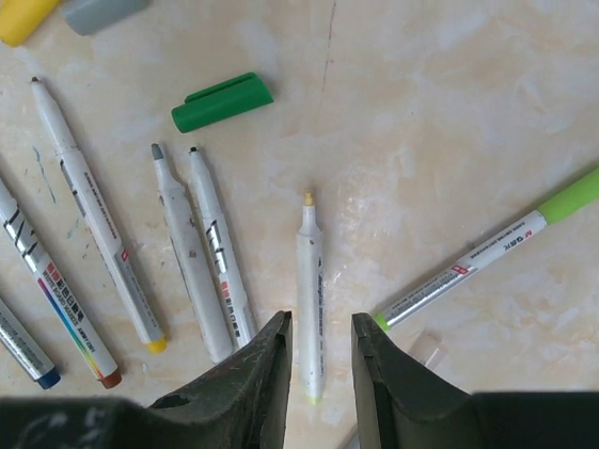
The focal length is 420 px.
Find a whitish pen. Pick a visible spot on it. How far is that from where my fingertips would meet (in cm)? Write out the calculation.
Where the fingertips would meet: pixel (323, 316), depth ≈ 14.9 cm
Whitish pen: pixel (186, 239), depth ≈ 18.9 cm
Ahead = object depth - fingertip depth = 18.9 - 14.9 = 4.0 cm
Right of the fingertips ≈ -6.3 cm
Down from the fingertips ≈ -2.9 cm
Straight-line distance = √(ahead² + right² + down²) = √(4.0² + (-6.3)² + (-2.9)²) = 8.0 cm
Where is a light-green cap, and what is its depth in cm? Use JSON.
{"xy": [584, 191], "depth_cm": 20.1}
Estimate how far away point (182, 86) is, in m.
0.18
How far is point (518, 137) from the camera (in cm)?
19.9
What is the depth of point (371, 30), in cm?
17.9
